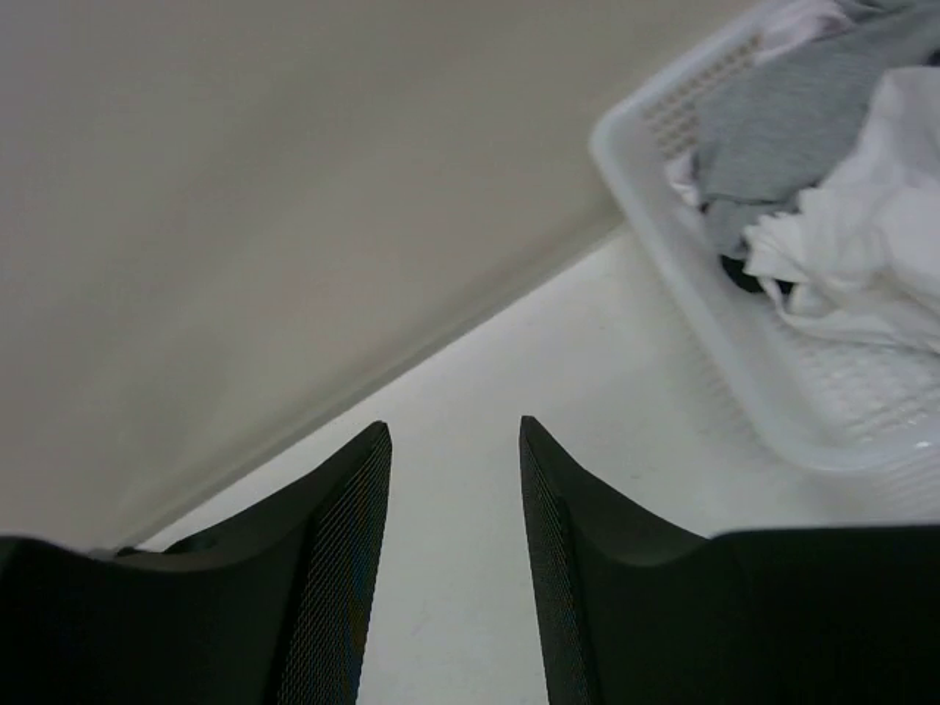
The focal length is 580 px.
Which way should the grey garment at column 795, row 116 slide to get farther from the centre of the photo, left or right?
Right.

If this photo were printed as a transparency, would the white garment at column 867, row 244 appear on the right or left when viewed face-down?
Left.

